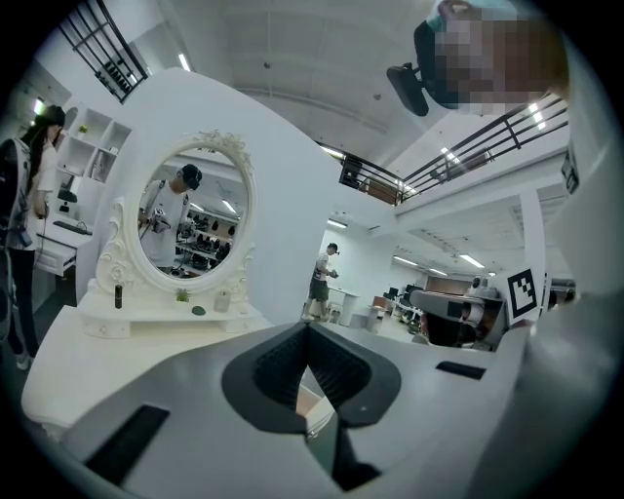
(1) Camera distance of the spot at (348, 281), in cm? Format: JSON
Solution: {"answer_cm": 378}
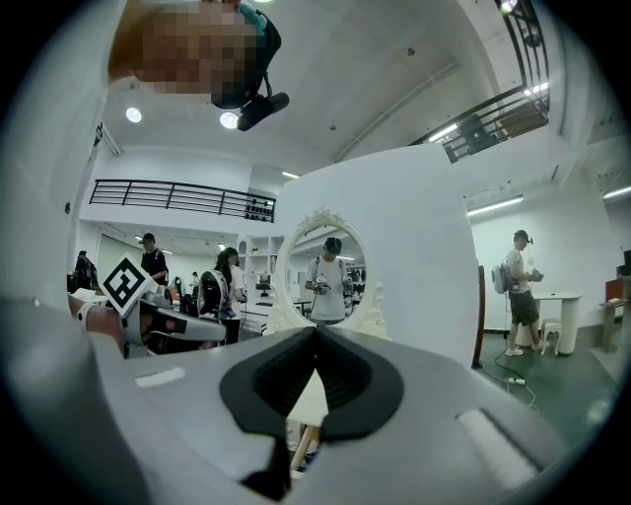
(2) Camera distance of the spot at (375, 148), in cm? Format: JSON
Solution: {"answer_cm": 437}
